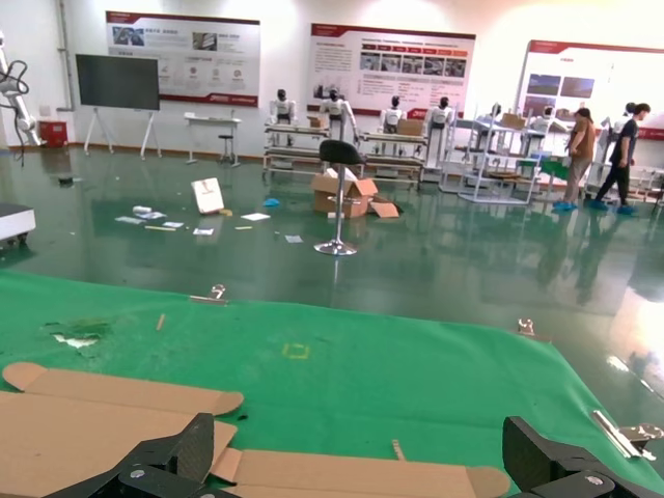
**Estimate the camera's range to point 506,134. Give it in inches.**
Roughly 202.3 inches

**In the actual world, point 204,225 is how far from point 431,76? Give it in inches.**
Roughly 138.0 inches

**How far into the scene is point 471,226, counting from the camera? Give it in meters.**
Roughly 4.133 meters

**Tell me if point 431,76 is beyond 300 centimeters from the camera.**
Yes

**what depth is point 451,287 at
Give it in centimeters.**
Roughly 279.5 centimeters

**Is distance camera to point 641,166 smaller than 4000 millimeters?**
No

